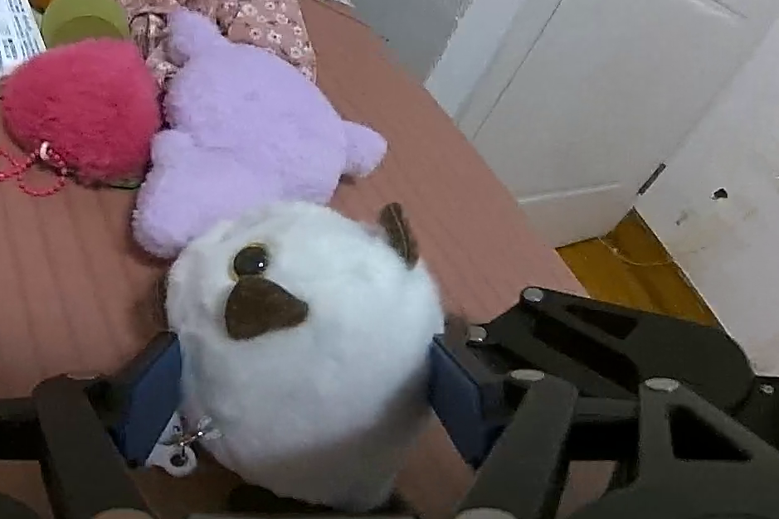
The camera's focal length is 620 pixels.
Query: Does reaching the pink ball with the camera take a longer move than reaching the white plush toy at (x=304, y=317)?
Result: Yes
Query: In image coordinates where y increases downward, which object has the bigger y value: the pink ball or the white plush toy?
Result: The white plush toy
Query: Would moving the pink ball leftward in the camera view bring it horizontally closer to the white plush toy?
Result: No
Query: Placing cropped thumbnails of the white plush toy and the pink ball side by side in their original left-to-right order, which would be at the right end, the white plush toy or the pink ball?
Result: The white plush toy
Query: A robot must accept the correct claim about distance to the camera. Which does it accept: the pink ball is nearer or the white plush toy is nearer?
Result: The white plush toy is nearer
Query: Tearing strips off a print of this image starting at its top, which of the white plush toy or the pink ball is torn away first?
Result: The pink ball
